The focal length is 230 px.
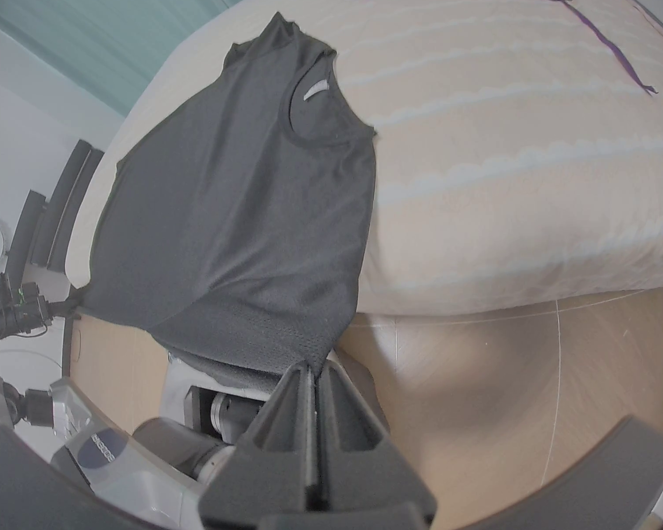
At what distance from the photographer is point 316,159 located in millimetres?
183

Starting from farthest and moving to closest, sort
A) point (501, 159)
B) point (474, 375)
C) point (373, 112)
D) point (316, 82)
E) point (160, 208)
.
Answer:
point (474, 375)
point (160, 208)
point (316, 82)
point (373, 112)
point (501, 159)

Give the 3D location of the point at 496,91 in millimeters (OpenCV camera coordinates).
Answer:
(155, -151, 147)

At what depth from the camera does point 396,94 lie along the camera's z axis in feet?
0.600

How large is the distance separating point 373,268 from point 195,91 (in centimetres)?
53.0

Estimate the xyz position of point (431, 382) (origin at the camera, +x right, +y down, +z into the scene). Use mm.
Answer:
(227, 265, 465)

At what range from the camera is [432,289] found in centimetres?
17.0

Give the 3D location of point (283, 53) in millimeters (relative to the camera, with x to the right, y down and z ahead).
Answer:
(-67, -328, 260)

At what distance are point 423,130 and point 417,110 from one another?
0.088ft

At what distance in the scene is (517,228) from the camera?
0.130 metres

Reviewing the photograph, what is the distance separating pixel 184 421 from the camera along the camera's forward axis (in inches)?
14.74

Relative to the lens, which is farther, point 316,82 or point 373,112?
point 316,82

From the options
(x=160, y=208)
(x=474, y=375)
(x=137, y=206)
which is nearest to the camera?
(x=160, y=208)

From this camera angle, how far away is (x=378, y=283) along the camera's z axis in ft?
0.576

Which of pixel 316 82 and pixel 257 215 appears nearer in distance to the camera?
pixel 257 215

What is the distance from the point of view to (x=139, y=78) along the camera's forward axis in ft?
3.923

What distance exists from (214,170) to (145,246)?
153mm

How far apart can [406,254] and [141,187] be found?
1.446ft

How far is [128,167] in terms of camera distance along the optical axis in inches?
14.73

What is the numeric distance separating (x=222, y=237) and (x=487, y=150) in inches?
9.14

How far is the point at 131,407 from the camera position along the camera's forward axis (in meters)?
0.780

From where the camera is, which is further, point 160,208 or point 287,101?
point 160,208

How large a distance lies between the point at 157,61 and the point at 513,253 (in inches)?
97.58
